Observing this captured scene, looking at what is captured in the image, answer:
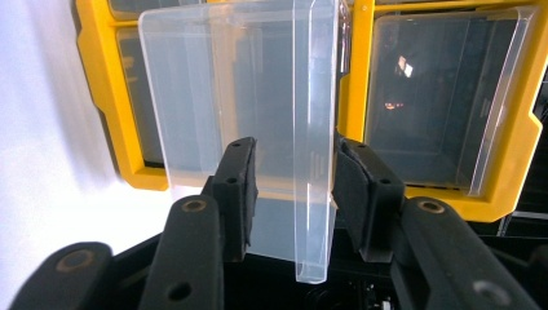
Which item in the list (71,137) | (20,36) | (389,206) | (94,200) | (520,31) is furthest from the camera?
(94,200)

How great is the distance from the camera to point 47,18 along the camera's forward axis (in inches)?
7.51

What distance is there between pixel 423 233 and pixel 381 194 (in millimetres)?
17

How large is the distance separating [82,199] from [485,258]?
0.26 metres

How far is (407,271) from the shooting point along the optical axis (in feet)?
0.23

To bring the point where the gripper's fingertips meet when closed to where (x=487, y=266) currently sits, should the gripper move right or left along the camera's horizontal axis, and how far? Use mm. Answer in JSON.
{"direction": "right", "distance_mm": 33}

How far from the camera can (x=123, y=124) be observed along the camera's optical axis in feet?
0.75

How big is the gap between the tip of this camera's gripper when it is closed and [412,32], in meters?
0.14

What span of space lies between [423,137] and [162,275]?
0.648ft

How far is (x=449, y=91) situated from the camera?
18.4cm

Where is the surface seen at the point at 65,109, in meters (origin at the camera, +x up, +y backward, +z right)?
(0.035, -0.207, -0.154)

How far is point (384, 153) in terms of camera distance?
0.688 feet

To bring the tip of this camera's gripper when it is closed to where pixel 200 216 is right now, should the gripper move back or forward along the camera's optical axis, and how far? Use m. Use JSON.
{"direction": "back", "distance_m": 0.043}

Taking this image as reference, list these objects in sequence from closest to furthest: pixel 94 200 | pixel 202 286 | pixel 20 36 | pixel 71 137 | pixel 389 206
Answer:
1. pixel 202 286
2. pixel 389 206
3. pixel 20 36
4. pixel 71 137
5. pixel 94 200

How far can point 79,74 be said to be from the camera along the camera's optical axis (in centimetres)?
21.6

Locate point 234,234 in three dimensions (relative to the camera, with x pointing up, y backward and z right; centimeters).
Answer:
(-2.3, -8.2, -1.1)

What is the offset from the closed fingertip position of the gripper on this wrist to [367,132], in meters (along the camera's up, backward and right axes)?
(0.025, -0.093, 0.061)

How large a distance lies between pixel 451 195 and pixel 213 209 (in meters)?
0.19

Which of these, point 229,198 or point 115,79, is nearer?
point 229,198

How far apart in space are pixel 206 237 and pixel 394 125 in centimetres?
17.7

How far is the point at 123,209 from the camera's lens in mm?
268

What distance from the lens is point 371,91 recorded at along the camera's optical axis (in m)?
0.20

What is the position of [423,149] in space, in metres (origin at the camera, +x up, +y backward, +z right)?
(0.005, -0.202, 0.109)

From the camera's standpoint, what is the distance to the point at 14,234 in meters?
0.18

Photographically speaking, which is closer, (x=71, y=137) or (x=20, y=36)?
(x=20, y=36)

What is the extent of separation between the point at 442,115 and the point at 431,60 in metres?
0.04

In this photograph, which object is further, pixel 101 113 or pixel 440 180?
pixel 101 113
